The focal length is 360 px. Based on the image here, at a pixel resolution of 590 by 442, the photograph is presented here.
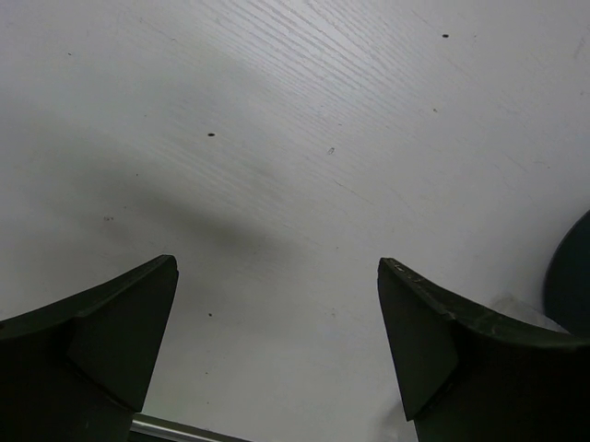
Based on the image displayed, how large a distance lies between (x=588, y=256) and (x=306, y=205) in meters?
0.229

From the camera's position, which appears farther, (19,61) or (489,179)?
(489,179)

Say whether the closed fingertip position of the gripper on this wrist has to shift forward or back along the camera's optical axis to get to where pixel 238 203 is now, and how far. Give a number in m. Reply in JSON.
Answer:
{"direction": "forward", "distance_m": 0.081}

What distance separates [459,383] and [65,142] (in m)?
0.216

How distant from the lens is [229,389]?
10.95 inches

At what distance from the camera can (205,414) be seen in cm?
28.2

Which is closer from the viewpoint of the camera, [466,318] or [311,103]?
[466,318]

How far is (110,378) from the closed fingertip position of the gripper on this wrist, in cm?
7.2

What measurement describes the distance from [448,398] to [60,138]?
21.7 cm

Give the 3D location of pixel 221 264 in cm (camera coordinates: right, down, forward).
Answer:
(-4.4, 2.7, 24.2)

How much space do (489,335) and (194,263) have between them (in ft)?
0.646

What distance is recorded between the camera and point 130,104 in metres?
0.199

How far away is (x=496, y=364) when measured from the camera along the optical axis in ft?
0.208

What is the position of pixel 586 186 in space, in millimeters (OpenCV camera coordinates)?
(238, -30, 286)

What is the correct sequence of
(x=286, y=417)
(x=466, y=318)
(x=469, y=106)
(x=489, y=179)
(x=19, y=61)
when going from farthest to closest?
(x=286, y=417)
(x=489, y=179)
(x=469, y=106)
(x=19, y=61)
(x=466, y=318)

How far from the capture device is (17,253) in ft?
0.698

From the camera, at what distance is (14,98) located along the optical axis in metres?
0.187

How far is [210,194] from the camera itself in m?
0.225

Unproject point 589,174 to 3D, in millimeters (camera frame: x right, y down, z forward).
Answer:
(238, -39, 282)

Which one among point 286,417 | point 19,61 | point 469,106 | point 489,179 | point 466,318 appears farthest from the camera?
point 286,417

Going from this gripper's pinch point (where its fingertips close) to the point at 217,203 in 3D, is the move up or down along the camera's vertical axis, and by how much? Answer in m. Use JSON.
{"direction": "up", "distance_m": 0.030}

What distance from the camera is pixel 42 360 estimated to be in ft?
0.235

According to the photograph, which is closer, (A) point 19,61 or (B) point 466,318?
(B) point 466,318

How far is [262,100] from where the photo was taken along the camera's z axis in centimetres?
21.3

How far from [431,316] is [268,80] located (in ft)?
0.547

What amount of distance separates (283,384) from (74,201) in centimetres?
20.2

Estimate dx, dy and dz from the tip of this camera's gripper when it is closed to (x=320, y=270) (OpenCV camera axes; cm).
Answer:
(2.8, 1.6, 11.0)
